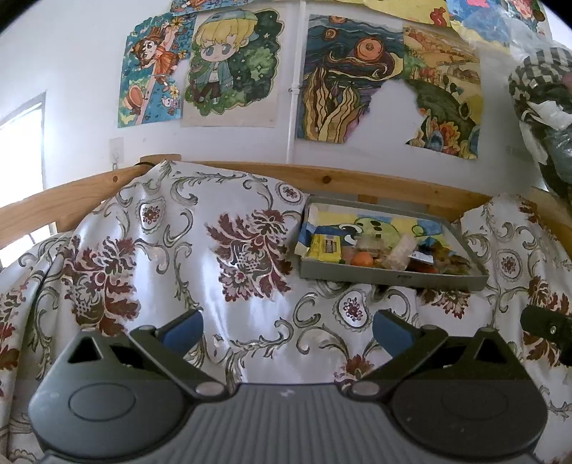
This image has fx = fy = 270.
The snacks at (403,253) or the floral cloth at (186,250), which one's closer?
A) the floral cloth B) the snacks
A
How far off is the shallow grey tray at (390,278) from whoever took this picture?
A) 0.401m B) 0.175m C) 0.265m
A
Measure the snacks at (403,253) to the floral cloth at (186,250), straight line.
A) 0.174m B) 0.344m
B
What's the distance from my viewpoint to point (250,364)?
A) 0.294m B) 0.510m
A
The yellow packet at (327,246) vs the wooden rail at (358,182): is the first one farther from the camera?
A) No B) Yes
A
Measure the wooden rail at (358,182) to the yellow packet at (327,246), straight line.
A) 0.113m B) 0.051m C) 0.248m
C
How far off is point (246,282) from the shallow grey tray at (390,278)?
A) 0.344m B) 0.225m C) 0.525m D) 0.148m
B
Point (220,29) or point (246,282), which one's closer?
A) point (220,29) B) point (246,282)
B
